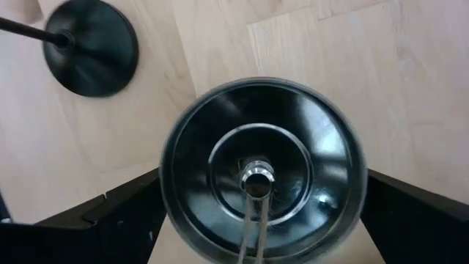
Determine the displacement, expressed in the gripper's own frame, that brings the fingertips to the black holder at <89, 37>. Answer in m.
left by 0.114 meters, up by 0.061 meters and forward by 0.081 meters
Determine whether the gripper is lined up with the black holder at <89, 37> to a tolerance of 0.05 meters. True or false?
false
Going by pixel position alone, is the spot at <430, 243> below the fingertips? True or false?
true
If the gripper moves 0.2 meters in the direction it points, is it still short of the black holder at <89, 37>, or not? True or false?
false
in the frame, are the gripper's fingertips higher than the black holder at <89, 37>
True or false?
false
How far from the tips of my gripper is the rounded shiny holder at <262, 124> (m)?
0.032 meters
